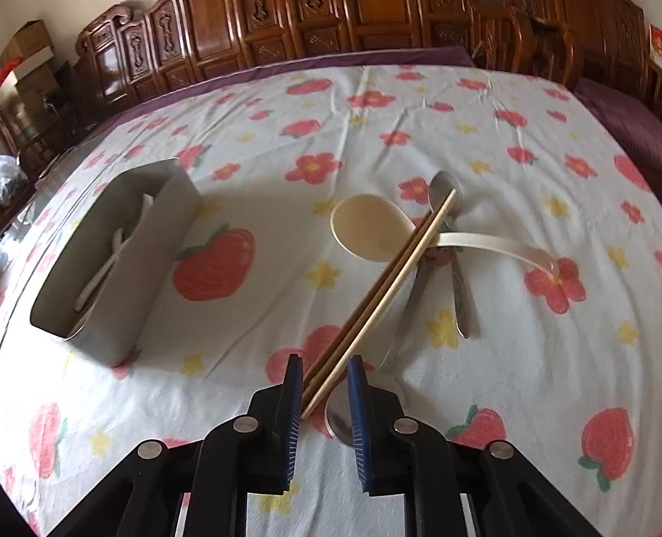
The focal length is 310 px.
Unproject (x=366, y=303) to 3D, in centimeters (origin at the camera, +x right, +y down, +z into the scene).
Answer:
(2.2, 2.2, 19.2)

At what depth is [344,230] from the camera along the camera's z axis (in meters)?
0.22

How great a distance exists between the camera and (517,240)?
213 millimetres

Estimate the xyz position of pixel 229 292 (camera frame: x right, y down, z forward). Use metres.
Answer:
(-0.077, 0.017, 0.229)

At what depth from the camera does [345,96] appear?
1.363 feet

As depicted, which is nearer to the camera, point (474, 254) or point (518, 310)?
point (518, 310)

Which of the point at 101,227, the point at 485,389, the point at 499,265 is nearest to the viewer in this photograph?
the point at 485,389

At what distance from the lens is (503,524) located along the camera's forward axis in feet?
0.13

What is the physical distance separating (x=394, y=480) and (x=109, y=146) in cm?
81.4

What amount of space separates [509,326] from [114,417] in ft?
0.95

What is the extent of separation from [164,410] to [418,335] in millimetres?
177

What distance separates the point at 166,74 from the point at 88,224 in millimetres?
1343

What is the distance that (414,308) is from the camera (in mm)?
195

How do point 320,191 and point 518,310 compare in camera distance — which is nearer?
point 518,310

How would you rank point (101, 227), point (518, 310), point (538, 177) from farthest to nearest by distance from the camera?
point (101, 227)
point (538, 177)
point (518, 310)

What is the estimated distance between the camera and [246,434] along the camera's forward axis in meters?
0.07

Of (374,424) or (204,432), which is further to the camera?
(204,432)

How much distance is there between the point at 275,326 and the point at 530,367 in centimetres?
16.7

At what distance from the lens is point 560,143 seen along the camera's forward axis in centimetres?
28.7

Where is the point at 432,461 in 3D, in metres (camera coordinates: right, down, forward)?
(0.025, 0.046, 0.061)

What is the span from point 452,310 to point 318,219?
13.1cm

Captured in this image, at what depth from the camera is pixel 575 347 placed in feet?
0.51

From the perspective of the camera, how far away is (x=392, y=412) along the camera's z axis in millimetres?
86
